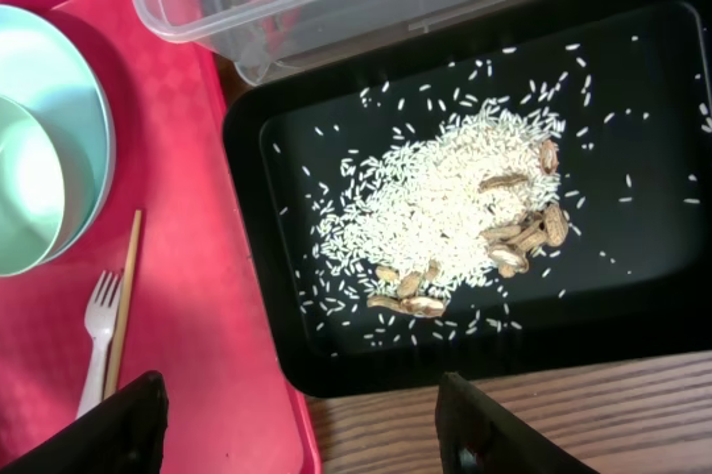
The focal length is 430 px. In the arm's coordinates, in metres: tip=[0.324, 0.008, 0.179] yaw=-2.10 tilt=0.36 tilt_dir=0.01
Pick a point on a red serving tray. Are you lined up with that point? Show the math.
Red serving tray: at (12, 341)
Going straight down, the gripper lands at: (357, 257)
Error right in the image ≈ -0.280 m
Error up in the image ≈ -0.082 m
Image right, in the arm's axes = (cos(yaw), sin(yaw)) = (cos(-2.10), sin(-2.10)) = (-0.505, -0.863)
Image up, in the arm's axes = (-sin(yaw), cos(yaw)) = (0.863, -0.505)
Move = error right × image right + error up × image up = -0.280 × (-0.505, -0.863) + (-0.082) × (0.863, -0.505) = (0.071, 0.283) m
Target = tip + move = (0.324, 0.008) + (0.071, 0.283) = (0.395, 0.291) m
Length of the move = √(0.071² + 0.283²) = 0.292 m
Lined up (within 0.02 m)? 0.292 ≥ 0.02, so no
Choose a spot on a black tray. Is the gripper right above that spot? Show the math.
Black tray: at (640, 308)
Going straight down, the gripper lands at: (357, 257)
Error right in the image ≈ 0.164 m
Error up in the image ≈ -0.025 m
Image right, in the arm's axes = (cos(yaw), sin(yaw)) = (cos(-2.10), sin(-2.10)) = (-0.505, -0.863)
Image up, in the arm's axes = (-sin(yaw), cos(yaw)) = (0.863, -0.505)
Move = error right × image right + error up × image up = 0.164 × (-0.505, -0.863) + (-0.025) × (0.863, -0.505) = (-0.104, -0.129) m
Target = tip + move = (0.324, 0.008) + (-0.104, -0.129) = (0.220, -0.121) m
Length of the move = √((-0.104)² + (-0.129)²) = 0.166 m
Lined up (within 0.02 m)? 0.166 ≥ 0.02, so no
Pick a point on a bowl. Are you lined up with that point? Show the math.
Bowl: at (4, 206)
Going straight down, the gripper lands at: (357, 257)
Error right in the image ≈ -0.268 m
Error up in the image ≈ 0.030 m
Image right, in the arm's axes = (cos(yaw), sin(yaw)) = (cos(-2.10), sin(-2.10)) = (-0.505, -0.863)
Image up, in the arm's axes = (-sin(yaw), cos(yaw)) = (0.863, -0.505)
Move = error right × image right + error up × image up = -0.268 × (-0.505, -0.863) + 0.030 × (0.863, -0.505) = (0.161, 0.216) m
Target = tip + move = (0.324, 0.008) + (0.161, 0.216) = (0.485, 0.224) m
Length of the move = √(0.161² + 0.216²) = 0.269 m
Lined up (within 0.02 m)? 0.269 ≥ 0.02, so no
